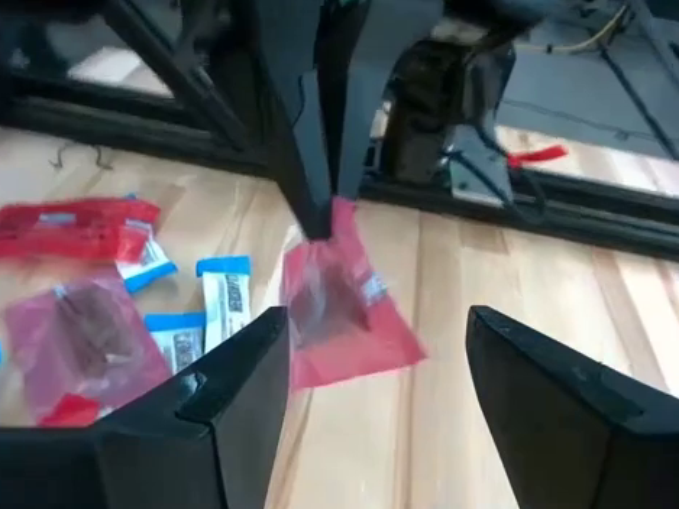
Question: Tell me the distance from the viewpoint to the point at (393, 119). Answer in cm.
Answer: Roughly 36.2 cm from the viewpoint.

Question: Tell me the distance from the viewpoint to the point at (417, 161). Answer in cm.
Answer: That's 36.5 cm.

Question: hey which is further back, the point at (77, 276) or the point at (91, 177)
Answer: The more distant is the point at (91, 177).

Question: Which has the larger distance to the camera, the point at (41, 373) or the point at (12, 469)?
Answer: the point at (41, 373)

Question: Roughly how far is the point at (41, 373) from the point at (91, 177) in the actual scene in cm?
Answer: Looks like 18.1 cm.

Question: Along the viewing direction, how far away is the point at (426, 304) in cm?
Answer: About 31.5 cm from the camera.

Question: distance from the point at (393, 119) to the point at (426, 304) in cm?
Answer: My estimate is 14.7 cm.

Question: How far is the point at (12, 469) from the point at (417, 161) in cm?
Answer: That's roughly 35.3 cm.

